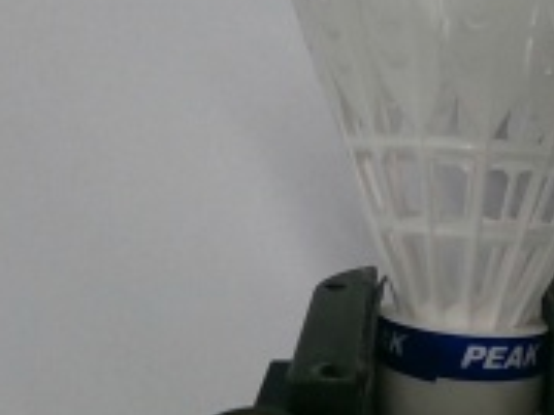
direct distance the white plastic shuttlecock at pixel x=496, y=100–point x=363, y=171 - 0.7 inches.
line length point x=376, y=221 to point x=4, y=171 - 4.7 inches.
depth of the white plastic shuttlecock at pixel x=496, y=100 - 2.5 inches.
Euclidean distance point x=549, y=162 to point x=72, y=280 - 4.6 inches.
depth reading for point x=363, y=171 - 3.0 inches.
